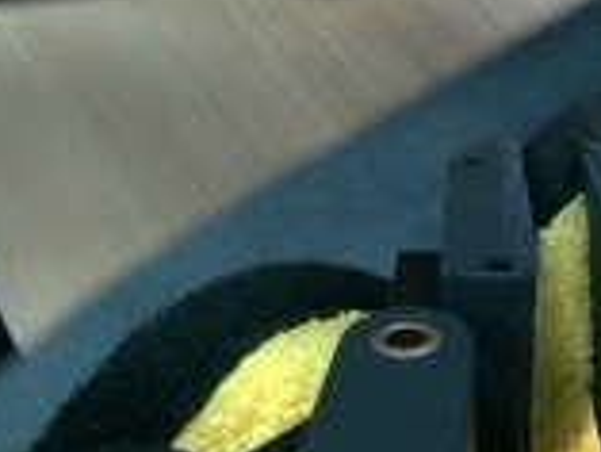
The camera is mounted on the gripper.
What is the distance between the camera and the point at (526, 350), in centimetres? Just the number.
7.8
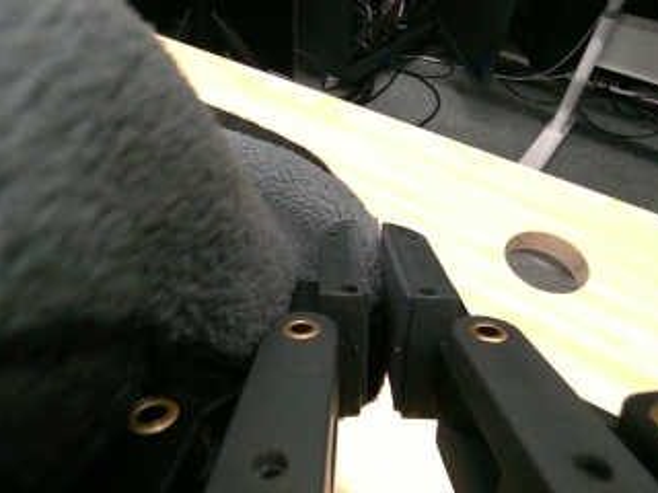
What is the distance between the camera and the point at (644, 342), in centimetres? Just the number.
23.4
